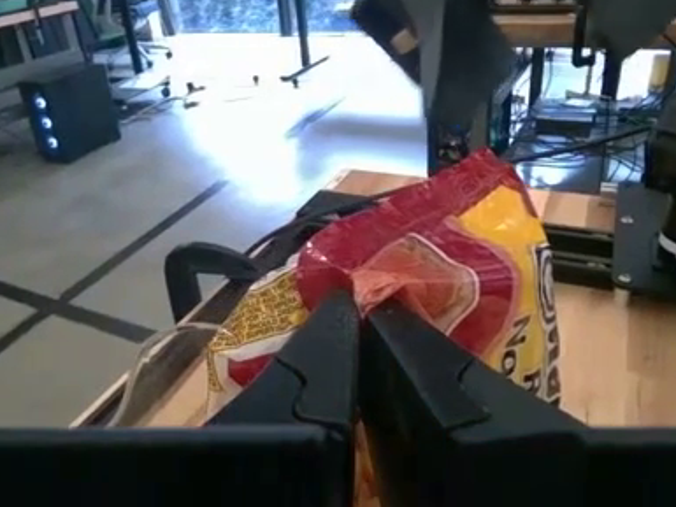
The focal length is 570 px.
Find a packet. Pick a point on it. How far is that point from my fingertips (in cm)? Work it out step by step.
Where the fingertips would meet: pixel (361, 314), depth ≈ 11.0 cm
Packet: pixel (448, 251), depth ≈ 11.6 cm
Forward = object depth − fingertip depth = 11.6 − 11.0 = 0.6 cm
Right of the fingertips ≈ 1.8 cm
Down from the fingertips ≈ -1.1 cm
Total distance = √(forward² + right² + down²) = √(0.6² + 1.8² + (-1.1)²) = 2.2 cm
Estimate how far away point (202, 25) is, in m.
5.34
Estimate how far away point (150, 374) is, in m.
0.45
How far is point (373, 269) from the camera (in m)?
0.11
